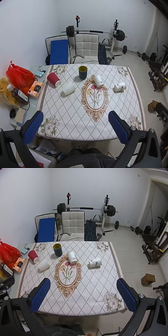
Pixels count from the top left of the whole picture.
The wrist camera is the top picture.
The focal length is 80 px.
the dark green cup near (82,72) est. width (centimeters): 6.8
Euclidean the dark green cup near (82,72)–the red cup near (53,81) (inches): 9.8
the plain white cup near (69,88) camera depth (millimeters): 595
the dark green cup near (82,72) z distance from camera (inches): 24.7
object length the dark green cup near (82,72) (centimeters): 12.5
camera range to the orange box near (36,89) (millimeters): 619
